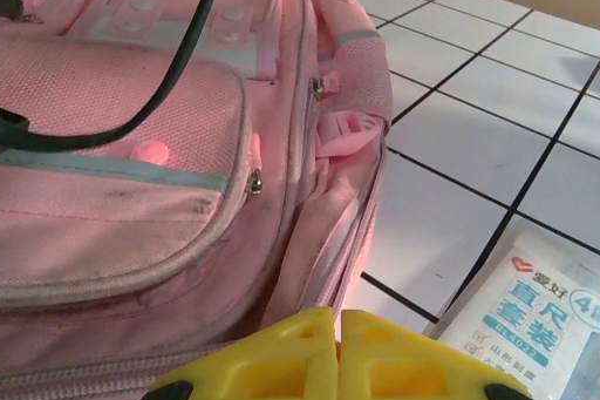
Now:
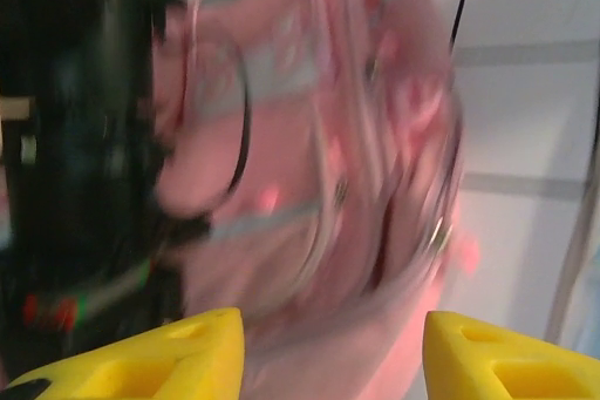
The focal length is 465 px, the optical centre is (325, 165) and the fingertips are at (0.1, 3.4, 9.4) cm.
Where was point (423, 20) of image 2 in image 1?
[376, 69]
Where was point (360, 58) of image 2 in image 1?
[306, 73]
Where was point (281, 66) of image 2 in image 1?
[218, 43]
